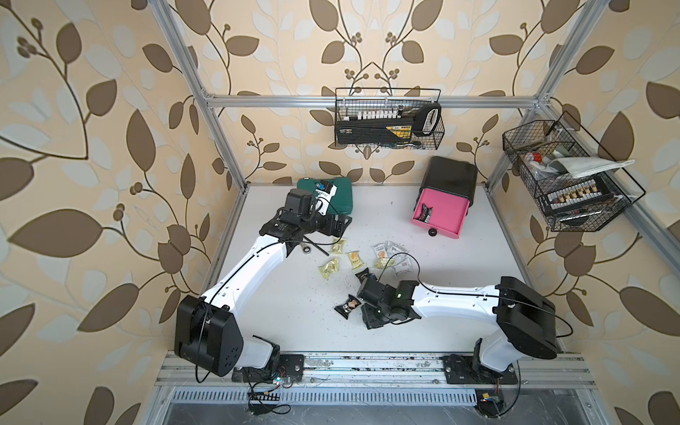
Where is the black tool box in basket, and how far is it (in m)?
(367, 127), 0.834 m
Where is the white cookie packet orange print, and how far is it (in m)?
(380, 249), 0.993 m
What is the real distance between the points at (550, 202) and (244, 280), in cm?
80.3
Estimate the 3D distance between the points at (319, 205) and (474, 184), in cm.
63.2
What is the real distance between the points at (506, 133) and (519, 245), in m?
0.488
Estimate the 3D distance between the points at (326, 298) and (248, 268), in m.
0.458
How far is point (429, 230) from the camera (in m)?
0.935
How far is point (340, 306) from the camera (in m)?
0.853
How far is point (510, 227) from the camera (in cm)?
113.1
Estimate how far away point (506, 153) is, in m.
0.904
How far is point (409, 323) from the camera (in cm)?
70.6
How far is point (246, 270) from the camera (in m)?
0.491
